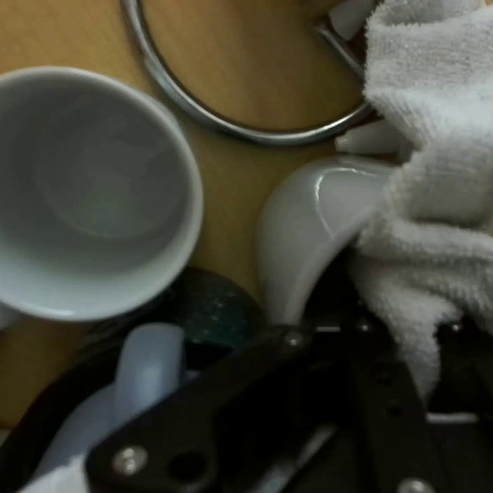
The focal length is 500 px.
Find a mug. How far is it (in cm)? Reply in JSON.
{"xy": [65, 194], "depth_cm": 22.1}
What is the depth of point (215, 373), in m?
0.106
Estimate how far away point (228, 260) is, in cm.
24.7
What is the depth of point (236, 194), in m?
0.239
